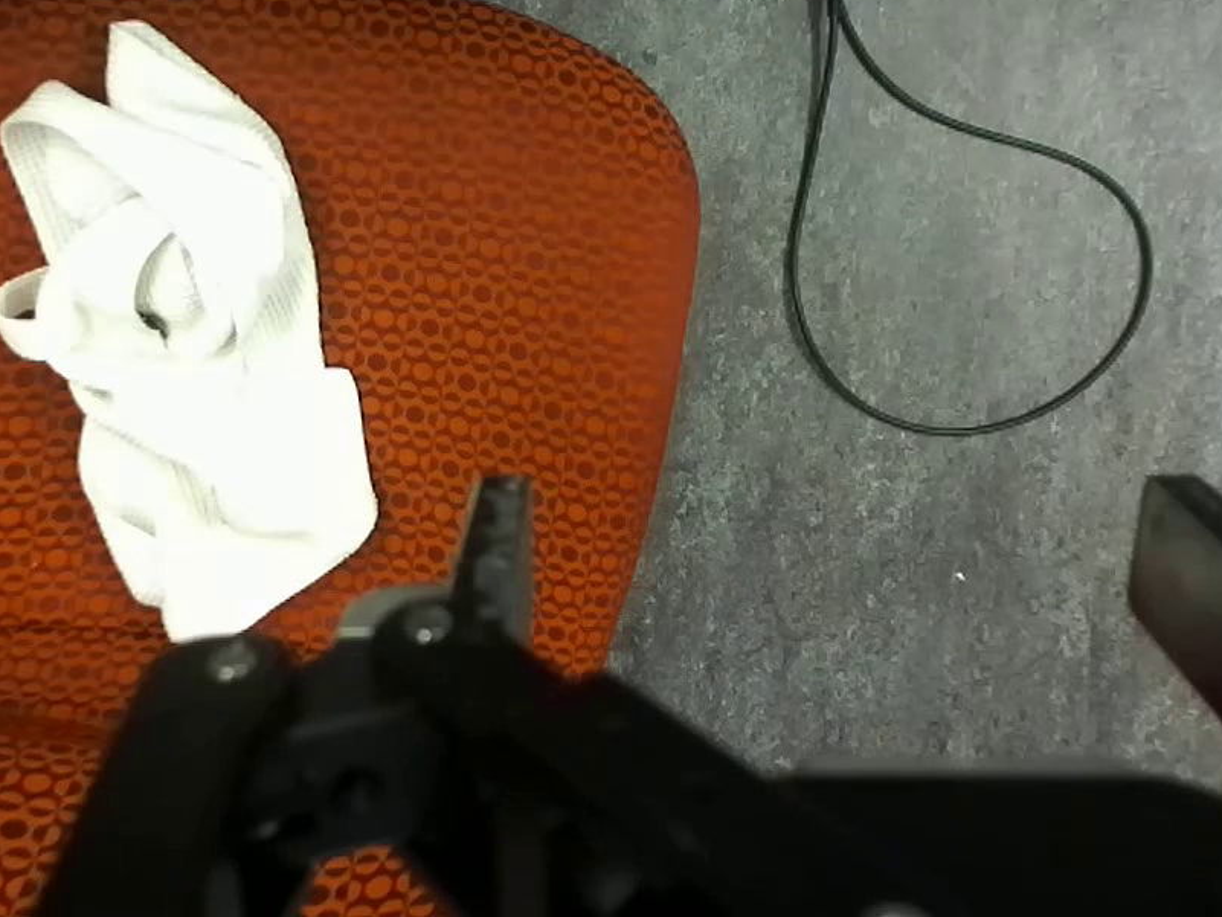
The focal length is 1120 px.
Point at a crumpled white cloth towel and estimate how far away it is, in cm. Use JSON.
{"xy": [257, 443], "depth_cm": 69.0}
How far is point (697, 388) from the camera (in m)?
1.25
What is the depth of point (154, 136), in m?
0.61
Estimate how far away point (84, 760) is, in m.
0.57
